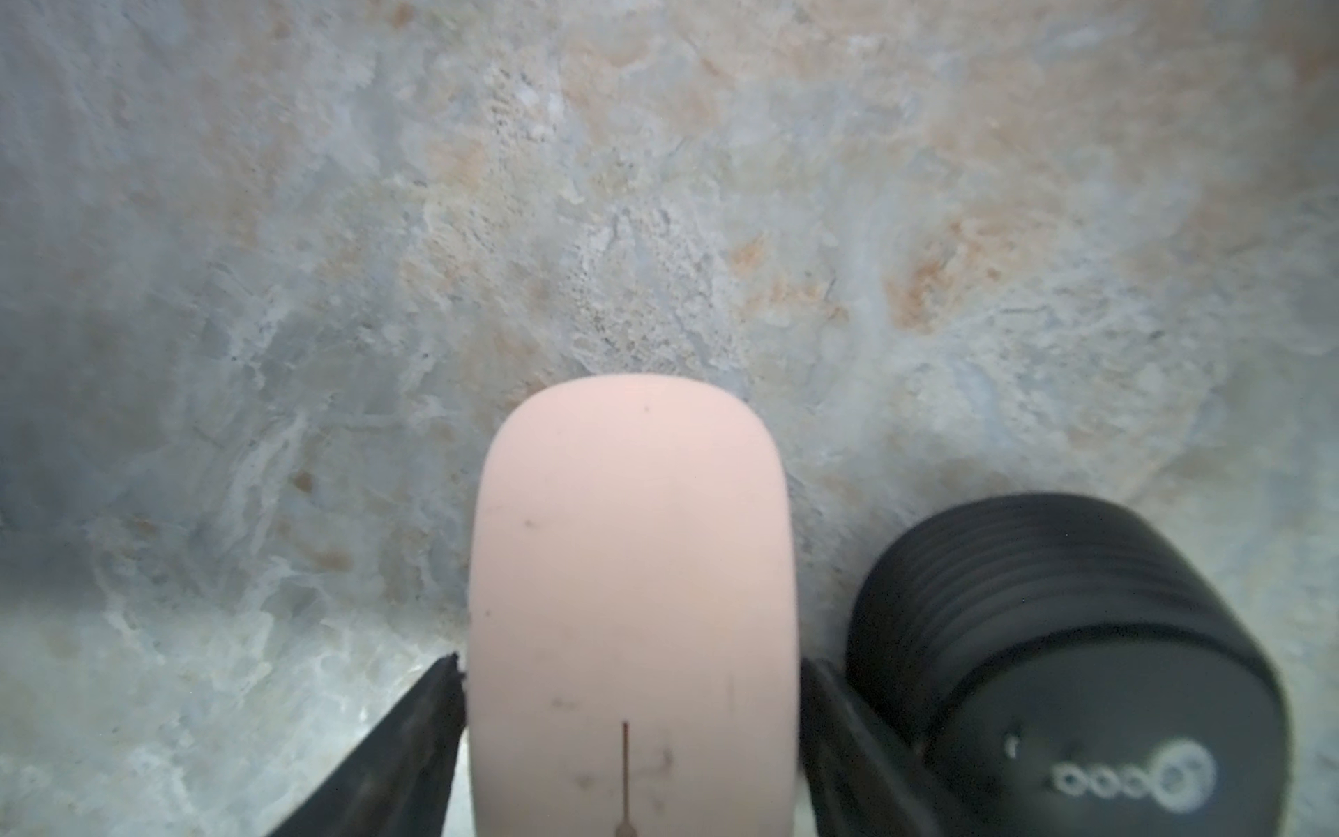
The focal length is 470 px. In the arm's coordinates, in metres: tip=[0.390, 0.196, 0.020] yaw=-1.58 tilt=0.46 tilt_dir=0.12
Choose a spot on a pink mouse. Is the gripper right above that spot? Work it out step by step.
Pink mouse: at (631, 580)
Spot straight below the gripper: (642, 686)
Offset right in the image ≈ -0.001 m
Offset up in the image ≈ 0.026 m
Image right, in the arm's axes = (cos(yaw), sin(yaw)) = (cos(-1.58), sin(-1.58)) = (-0.009, -1.000)
Image up, in the arm's axes = (-sin(yaw), cos(yaw)) = (1.000, -0.009)
Move = offset right * image right + offset up * image up = -0.001 * (-0.009, -1.000) + 0.026 * (1.000, -0.009) = (0.026, 0.001) m
Goal = tip + move = (0.390, 0.196) + (0.026, 0.001) = (0.416, 0.197) m
Distance to move = sqrt(0.026^2 + 0.001^2) = 0.026 m
Lined up (within 0.02 m)? 0.026 >= 0.02, so no
